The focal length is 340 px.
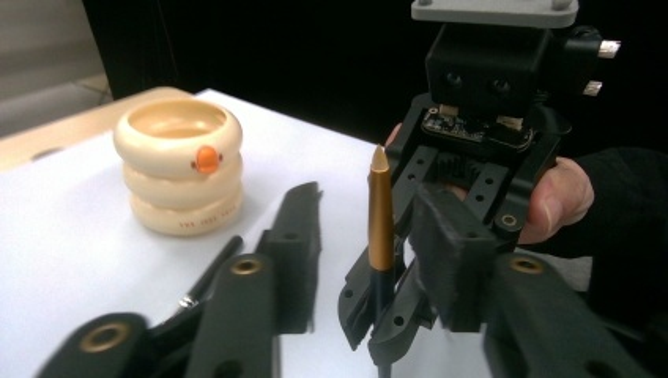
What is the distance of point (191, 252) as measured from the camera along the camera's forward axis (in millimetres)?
300

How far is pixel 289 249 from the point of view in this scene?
75mm

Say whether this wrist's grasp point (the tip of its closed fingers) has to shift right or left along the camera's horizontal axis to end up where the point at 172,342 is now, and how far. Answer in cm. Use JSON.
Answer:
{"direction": "left", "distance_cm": 4.2}

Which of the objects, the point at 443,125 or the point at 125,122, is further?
the point at 125,122

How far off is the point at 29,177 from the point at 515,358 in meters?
0.447

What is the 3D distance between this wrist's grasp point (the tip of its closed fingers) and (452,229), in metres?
0.038

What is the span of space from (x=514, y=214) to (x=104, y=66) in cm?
146.3

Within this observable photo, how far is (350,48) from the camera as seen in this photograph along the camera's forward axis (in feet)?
3.123

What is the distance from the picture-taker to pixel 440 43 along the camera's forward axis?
0.148 metres

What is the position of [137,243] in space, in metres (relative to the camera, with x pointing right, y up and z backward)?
(-0.172, -0.048, -0.299)

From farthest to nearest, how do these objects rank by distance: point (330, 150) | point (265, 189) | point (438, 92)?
point (330, 150) → point (265, 189) → point (438, 92)

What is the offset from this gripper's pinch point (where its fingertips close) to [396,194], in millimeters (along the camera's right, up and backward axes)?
(18, 4, -44)

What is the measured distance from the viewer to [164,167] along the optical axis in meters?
0.263

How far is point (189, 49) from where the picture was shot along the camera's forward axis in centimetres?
128.5

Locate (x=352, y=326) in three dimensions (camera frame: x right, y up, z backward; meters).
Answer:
(0.007, -0.047, -0.115)

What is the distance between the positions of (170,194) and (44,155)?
0.251 metres

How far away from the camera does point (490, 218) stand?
140 mm

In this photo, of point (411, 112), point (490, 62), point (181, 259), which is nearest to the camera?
point (490, 62)

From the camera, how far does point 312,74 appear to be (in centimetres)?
105.5

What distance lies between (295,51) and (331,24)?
0.503 feet

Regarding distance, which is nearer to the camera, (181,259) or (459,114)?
(459,114)

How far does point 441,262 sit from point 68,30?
5.855ft

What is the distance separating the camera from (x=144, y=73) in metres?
1.301

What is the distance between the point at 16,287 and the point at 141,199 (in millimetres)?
102

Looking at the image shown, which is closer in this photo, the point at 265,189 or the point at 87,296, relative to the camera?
the point at 87,296

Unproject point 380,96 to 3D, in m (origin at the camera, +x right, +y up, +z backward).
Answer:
(0.137, 0.262, -0.976)

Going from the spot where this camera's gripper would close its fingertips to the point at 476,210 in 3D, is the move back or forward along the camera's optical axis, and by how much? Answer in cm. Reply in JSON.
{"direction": "forward", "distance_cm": 2.6}
